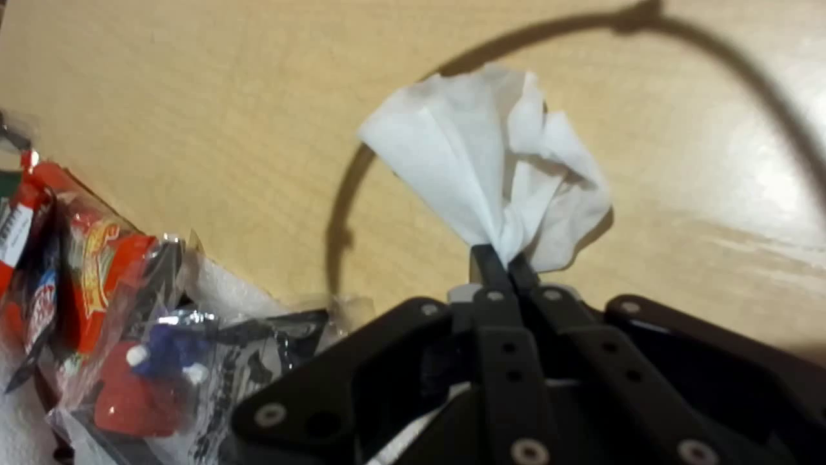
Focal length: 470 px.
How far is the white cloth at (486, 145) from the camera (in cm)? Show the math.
Physical size ≈ 7.7 cm
Opposite edges: (421, 81), (582, 239)
Size in the image = √((582 - 421)² + (239 - 81)²) = 226 px
Distance = focal length × physical size / size in the image = 470 × 7.7 / 226 = 16.0 cm
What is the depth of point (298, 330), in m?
0.21
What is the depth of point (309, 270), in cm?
23.4
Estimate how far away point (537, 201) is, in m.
0.15
